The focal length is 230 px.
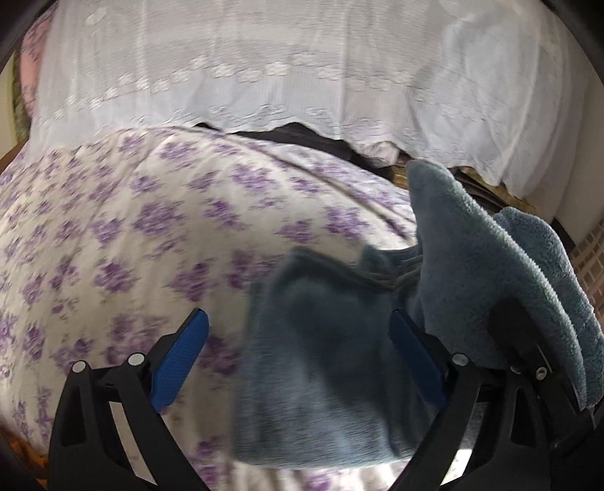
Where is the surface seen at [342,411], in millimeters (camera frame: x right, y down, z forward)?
(33, 122, 139)

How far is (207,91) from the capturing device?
410mm

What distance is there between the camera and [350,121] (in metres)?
0.46

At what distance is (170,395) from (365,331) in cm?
17.0

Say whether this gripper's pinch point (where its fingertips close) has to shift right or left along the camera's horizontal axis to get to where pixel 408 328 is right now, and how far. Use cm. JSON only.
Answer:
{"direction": "right", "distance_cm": 5.0}

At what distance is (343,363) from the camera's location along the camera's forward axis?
0.553 ft

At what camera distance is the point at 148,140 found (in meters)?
0.36

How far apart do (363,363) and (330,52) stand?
0.53 m

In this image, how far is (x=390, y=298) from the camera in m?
0.23

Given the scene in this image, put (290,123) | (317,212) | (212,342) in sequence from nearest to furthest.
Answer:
(212,342)
(317,212)
(290,123)

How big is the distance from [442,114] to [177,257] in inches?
22.19

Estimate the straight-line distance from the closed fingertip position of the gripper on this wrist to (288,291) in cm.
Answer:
6.8

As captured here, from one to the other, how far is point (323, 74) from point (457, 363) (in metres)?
0.52

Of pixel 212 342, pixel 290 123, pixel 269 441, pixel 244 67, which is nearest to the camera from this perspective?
pixel 269 441

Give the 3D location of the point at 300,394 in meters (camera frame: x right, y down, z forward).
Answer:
(0.001, 0.105, 0.143)

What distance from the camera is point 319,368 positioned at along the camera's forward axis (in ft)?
0.53

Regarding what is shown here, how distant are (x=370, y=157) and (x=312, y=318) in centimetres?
44.7

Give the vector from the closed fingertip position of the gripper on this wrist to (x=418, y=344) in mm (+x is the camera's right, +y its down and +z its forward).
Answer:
(49, 5, -50)

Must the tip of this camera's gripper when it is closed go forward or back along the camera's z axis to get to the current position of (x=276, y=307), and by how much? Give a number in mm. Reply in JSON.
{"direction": "forward", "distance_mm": 58}

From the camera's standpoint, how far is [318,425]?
0.13 meters

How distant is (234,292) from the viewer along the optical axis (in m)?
0.22

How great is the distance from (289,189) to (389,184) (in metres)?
0.20

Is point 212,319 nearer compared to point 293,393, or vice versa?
point 293,393

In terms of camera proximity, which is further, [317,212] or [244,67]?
[244,67]

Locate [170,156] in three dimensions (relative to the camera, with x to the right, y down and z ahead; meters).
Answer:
(-0.220, -0.156, 0.332)

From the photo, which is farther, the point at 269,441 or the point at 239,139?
the point at 239,139

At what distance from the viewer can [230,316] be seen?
0.20m
